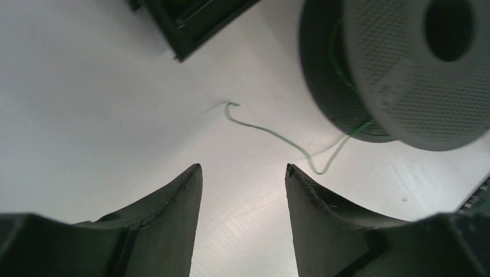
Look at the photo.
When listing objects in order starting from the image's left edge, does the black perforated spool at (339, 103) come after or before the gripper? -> after
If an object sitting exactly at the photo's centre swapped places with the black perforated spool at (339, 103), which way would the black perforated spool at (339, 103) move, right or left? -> left
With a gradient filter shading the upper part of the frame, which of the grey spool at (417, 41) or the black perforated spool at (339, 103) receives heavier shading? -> the grey spool
